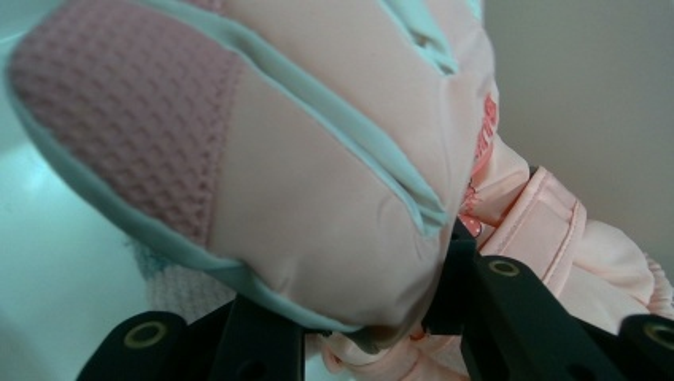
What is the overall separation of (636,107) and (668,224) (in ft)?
0.39

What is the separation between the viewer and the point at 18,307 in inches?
5.76

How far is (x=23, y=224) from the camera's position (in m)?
0.15

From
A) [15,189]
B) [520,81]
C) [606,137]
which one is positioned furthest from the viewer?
[606,137]

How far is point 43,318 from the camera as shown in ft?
0.49

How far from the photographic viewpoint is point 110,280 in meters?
0.16

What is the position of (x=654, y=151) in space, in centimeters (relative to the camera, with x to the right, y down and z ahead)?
(31.2, -3.9, 33.7)

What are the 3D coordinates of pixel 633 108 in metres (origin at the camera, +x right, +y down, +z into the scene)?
(0.290, -0.080, 0.335)

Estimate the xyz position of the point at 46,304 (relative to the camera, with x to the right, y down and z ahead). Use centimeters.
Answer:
(-12.7, 5.0, 15.0)

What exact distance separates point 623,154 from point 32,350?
44.5 cm

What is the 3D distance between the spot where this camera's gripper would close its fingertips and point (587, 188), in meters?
0.27

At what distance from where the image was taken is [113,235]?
0.535ft

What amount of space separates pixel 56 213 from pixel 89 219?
0.01 meters

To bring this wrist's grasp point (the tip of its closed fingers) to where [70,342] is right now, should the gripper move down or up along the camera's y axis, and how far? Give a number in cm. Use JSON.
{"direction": "down", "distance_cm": 6.0}

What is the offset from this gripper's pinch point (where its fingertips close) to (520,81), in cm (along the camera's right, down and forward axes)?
(14.0, -9.7, 16.6)

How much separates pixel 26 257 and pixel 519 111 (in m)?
0.32

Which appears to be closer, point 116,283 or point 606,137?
point 116,283

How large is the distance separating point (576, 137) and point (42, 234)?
0.37 meters

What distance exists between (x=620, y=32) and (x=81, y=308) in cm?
49.2

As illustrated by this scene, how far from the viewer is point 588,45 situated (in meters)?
0.32

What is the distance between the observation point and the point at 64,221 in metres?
0.16

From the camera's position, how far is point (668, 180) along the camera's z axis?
1.111ft

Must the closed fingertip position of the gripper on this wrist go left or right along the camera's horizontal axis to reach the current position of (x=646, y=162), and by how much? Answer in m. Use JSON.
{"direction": "right", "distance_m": 0.288}

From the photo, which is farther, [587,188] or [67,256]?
[587,188]

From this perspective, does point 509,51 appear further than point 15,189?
Yes

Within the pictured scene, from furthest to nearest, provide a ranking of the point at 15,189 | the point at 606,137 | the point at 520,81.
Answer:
1. the point at 606,137
2. the point at 520,81
3. the point at 15,189

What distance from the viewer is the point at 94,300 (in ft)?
0.52
